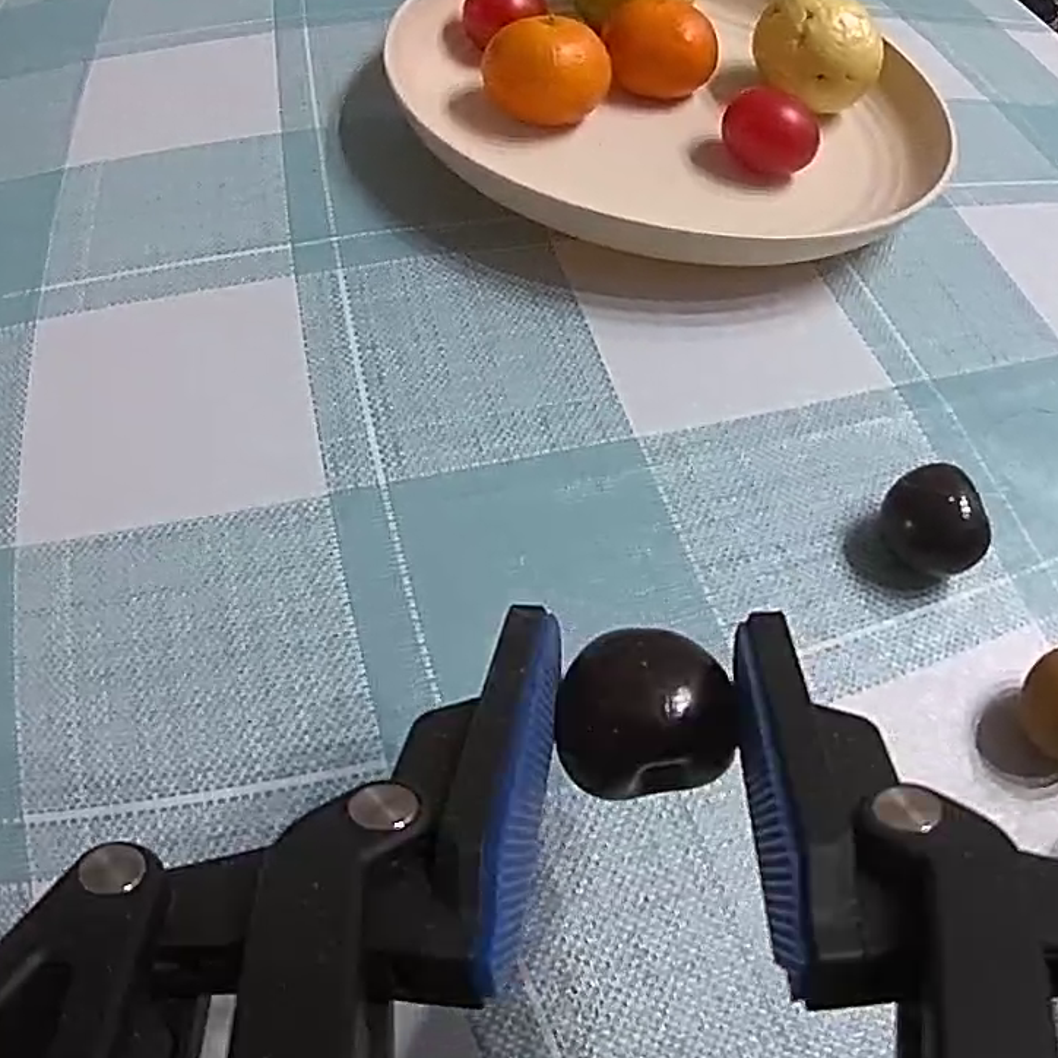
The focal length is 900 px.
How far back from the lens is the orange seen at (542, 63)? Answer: 31.6 cm
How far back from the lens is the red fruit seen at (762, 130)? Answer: 32.2 cm
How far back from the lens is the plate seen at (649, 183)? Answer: 32.8 cm
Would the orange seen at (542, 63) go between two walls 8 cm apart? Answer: yes
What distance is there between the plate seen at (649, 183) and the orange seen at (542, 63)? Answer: 6.1 cm
